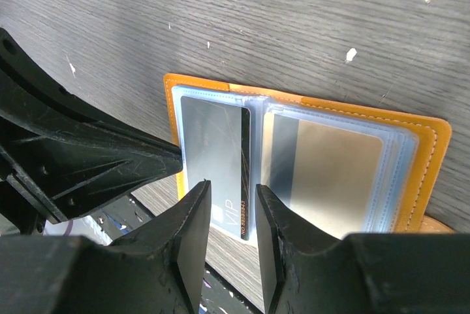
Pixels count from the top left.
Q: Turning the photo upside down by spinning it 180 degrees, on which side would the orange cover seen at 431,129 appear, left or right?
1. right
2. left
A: 2
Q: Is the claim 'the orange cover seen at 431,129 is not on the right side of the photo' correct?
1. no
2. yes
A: 1
